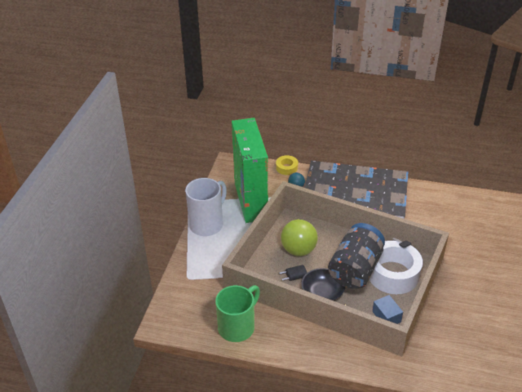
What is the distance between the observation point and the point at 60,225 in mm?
1629

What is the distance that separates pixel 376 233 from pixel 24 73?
2.806 m

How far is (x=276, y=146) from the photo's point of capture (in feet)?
10.564

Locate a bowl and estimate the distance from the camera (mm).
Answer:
(322, 284), 1512 mm

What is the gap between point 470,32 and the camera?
3996 mm

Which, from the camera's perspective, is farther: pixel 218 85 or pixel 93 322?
pixel 218 85

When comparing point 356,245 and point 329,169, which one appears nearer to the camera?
point 356,245

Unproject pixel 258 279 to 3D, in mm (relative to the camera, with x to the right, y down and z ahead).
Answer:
(-4, 171, 1438)

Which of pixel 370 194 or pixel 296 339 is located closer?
pixel 296 339

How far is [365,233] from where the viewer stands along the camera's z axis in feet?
4.745

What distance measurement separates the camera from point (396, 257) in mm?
1554

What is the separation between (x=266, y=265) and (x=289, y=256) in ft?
0.195

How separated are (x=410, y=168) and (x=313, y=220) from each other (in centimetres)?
152.9

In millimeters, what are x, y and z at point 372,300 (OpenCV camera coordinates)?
(235, 220, 1483)

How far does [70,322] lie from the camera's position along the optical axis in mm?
1760

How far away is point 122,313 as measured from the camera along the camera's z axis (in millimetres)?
2114

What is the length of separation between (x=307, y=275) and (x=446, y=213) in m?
0.410

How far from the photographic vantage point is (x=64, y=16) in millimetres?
4193
